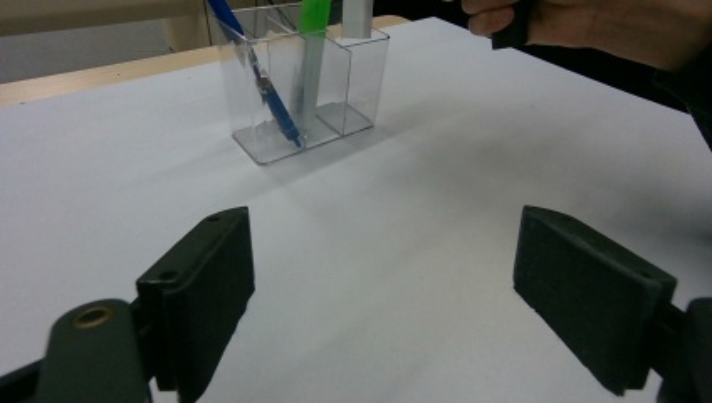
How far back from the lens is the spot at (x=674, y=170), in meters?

0.360 m

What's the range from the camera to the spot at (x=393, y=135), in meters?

0.354 m

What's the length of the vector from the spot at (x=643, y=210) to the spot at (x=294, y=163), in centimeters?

30.0 cm

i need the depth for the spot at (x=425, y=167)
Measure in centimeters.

32.1 cm

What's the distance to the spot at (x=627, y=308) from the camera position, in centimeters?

6.6 cm

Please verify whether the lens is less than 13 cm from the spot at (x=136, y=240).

Nope

